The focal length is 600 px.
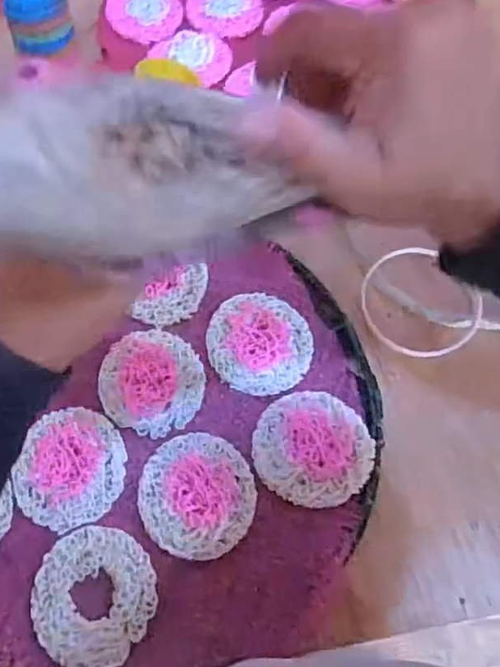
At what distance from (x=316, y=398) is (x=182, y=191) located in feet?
0.92

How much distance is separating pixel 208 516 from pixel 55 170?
29.3 centimetres

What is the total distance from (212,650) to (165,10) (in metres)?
0.58

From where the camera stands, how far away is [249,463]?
1.404ft

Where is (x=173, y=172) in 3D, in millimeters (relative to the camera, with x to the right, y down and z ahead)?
(-26, -54, 194)

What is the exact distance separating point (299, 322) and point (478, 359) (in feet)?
0.46

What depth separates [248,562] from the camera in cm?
40.5

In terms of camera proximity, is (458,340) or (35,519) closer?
(35,519)

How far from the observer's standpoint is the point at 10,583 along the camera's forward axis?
0.38 meters

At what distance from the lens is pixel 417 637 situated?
1.26m

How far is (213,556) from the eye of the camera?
40.1 centimetres

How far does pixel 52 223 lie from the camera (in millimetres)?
177

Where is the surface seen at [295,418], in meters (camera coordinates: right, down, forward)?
(0.031, 0.061, 0.443)

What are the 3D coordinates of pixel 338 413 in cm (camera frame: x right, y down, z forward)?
(6.1, 5.7, 44.4)

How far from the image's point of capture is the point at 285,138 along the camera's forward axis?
7.58 inches

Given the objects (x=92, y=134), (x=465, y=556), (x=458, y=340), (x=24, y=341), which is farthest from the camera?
(x=458, y=340)

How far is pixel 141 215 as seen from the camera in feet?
0.62

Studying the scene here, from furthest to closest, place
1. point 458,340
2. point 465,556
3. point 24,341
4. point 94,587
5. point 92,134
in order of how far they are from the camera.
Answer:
point 458,340
point 465,556
point 94,587
point 24,341
point 92,134

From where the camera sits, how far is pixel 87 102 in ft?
0.62

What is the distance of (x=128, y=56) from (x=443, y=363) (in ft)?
1.35

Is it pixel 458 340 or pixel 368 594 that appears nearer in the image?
pixel 368 594

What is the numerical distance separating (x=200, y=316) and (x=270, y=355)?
64 mm
